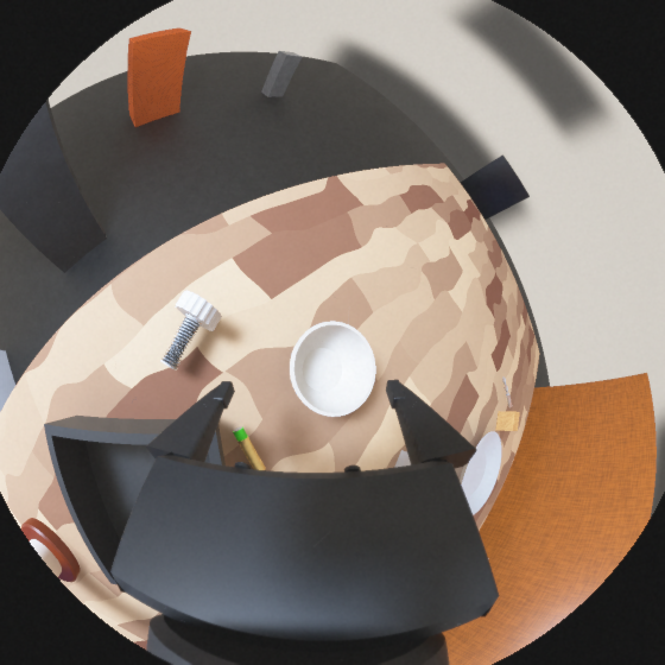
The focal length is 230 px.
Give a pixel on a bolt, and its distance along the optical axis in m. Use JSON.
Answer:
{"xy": [190, 324], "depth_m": 0.153}

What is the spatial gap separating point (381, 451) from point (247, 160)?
1.686 meters

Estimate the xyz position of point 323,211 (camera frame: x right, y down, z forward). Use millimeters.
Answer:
(-11, -151, 260)

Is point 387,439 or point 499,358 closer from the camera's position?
point 387,439

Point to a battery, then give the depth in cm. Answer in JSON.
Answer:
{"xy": [248, 449], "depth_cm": 16.8}

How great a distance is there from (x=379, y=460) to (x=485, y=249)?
1.864 feet

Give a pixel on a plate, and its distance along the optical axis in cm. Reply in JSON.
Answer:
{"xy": [482, 472], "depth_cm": 33.1}

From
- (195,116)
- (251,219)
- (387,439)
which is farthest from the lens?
(195,116)

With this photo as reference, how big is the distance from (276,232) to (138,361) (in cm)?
18.8

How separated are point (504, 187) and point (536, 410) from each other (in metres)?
1.577

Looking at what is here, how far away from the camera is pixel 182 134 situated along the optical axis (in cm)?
94.1

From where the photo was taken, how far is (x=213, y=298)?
0.187 meters

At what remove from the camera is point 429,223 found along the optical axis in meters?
0.370

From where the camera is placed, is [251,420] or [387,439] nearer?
[251,420]

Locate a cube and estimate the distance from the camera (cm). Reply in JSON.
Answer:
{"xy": [507, 420], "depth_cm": 35.6}

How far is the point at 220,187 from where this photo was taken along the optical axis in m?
1.043

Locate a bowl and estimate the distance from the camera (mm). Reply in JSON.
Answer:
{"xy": [333, 368], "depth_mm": 224}

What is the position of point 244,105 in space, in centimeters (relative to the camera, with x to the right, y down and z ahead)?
(-79.0, -203.2, 121.0)

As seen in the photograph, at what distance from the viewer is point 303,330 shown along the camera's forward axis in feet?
0.727

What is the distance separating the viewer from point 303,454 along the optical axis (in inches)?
7.80

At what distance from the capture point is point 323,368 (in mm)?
220

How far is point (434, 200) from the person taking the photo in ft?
1.334
